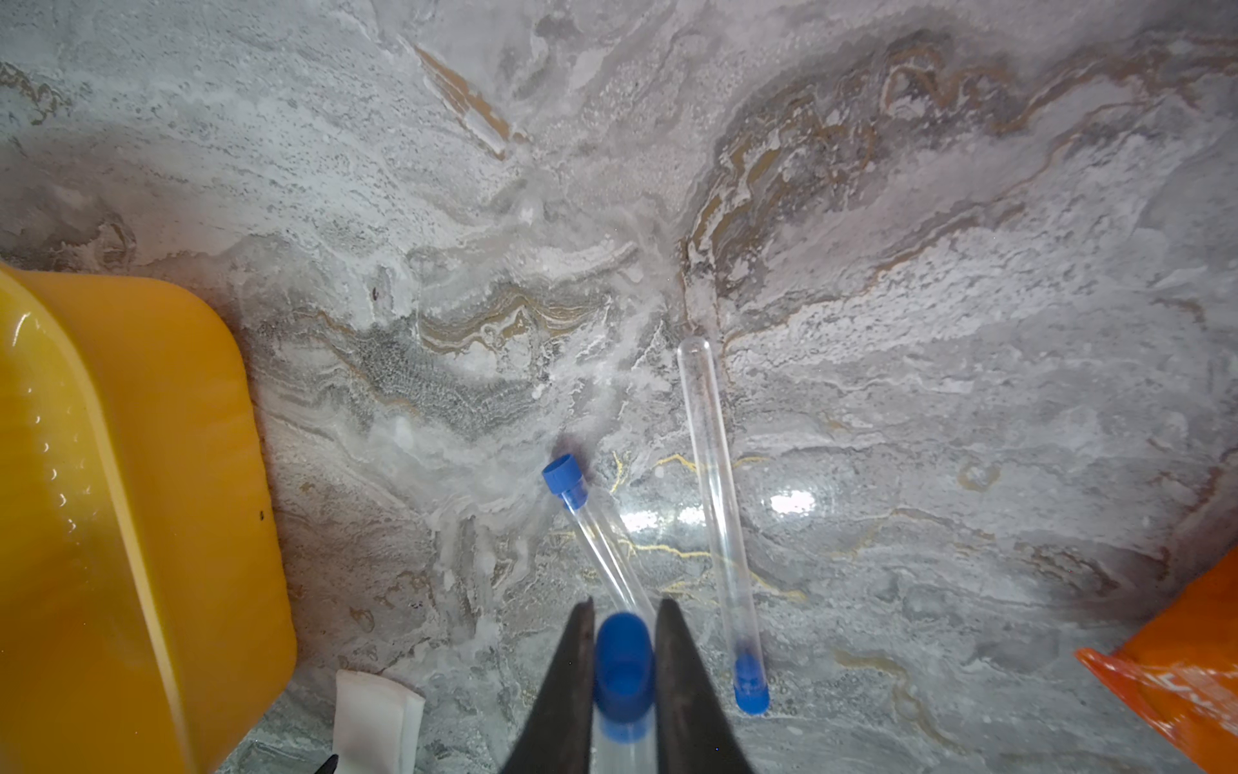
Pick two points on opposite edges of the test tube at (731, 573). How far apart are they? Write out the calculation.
True span ≈ 16.1 cm
Edge pixels: (692, 336), (755, 714)
Span in the image = √((755 − 692)² + (714 − 336)²) = 383 px
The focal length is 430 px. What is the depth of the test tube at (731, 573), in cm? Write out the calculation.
Depth = focal length × true span / span in the image = 430 × 16.1 / 383 = 18.1 cm
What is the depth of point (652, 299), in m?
0.176
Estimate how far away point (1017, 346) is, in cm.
15.9
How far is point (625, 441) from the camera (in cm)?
19.2
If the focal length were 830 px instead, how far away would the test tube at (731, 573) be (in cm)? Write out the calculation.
Depth = focal length × true span / span in the image = 830 × 16.1 / 383 = 34.9 cm
